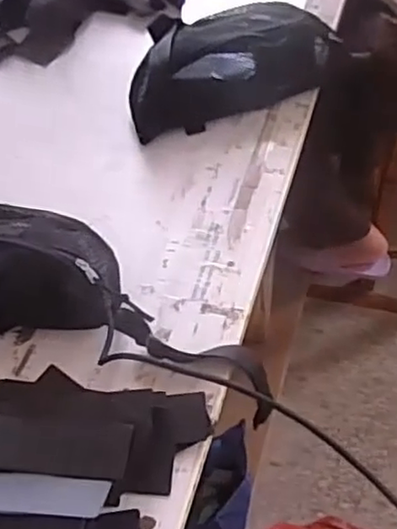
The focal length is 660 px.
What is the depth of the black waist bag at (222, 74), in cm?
84.2
